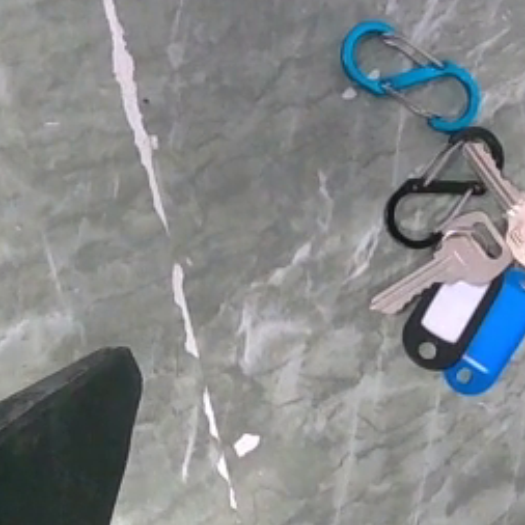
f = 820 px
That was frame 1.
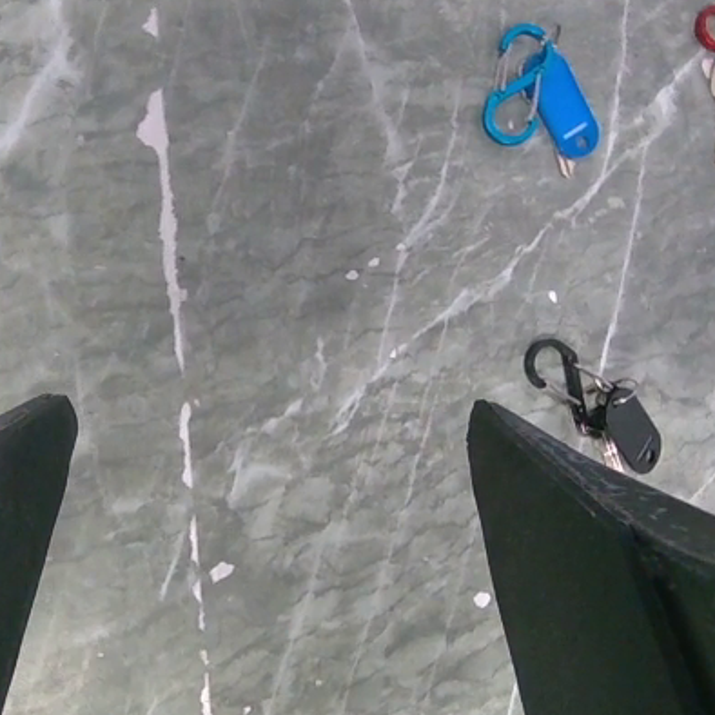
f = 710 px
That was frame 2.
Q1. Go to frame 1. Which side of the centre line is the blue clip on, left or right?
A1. right

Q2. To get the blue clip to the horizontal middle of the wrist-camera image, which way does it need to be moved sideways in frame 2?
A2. left

